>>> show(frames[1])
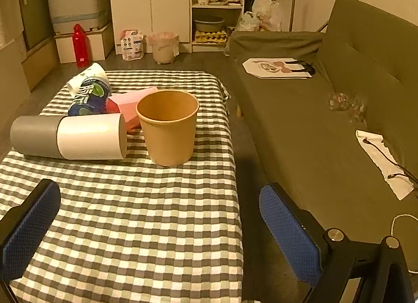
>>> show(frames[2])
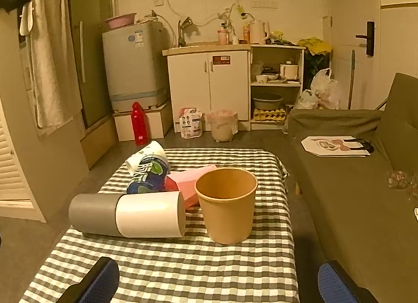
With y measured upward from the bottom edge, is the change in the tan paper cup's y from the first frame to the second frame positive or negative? Negative.
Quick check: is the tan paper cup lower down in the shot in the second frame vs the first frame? Yes.
